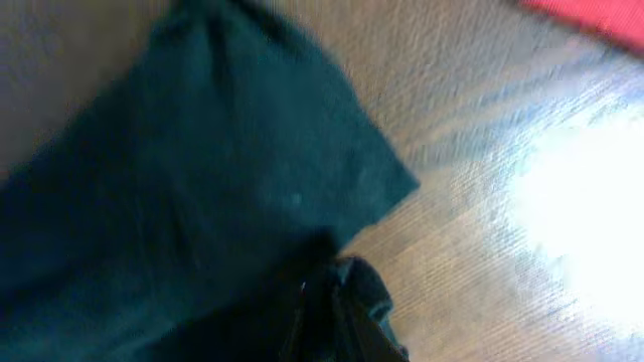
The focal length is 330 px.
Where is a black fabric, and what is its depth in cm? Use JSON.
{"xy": [206, 185], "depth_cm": 13.9}
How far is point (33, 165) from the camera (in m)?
0.147
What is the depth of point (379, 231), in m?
0.134
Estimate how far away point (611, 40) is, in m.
0.109
